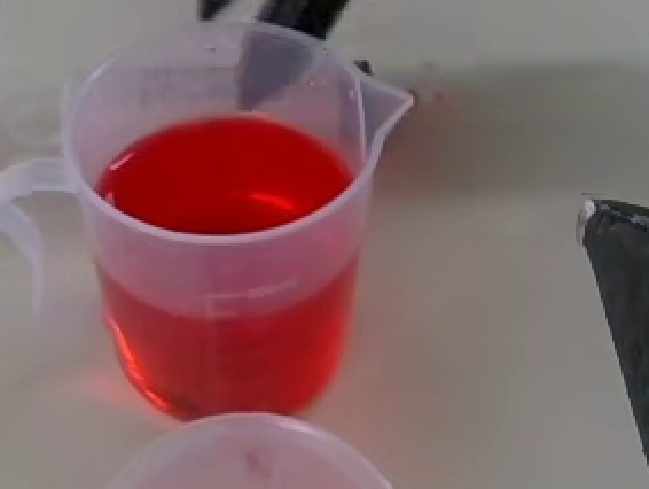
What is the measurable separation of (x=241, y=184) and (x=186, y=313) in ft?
0.21

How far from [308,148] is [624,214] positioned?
0.20 metres

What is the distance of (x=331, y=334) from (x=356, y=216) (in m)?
0.05

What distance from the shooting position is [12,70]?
0.41 meters

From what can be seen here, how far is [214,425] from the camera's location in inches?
8.68

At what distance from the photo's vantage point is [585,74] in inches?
17.09

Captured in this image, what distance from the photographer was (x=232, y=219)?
0.31m

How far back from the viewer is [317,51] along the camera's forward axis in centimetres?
28.1

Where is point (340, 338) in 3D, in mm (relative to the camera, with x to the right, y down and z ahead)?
(4, 31, 311)

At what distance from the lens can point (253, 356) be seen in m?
0.28

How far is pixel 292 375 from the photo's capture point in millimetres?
293

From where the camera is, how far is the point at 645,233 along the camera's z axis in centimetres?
9.5

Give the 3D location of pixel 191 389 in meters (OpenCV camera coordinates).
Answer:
(-0.042, 0.046, 0.288)

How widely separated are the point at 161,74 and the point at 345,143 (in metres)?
0.06

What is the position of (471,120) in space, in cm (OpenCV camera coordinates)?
(6.3, -5.5, 40.8)

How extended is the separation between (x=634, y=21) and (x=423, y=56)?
110 millimetres

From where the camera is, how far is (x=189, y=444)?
22.1 cm
